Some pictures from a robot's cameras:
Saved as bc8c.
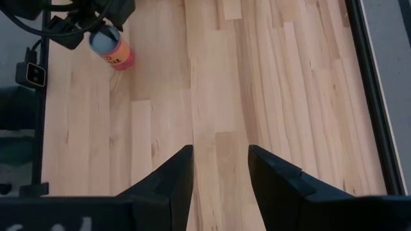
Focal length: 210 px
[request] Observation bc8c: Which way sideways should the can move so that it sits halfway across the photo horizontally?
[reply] right
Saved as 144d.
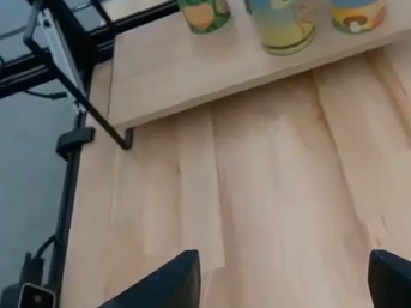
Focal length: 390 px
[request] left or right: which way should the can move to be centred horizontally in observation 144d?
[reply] left
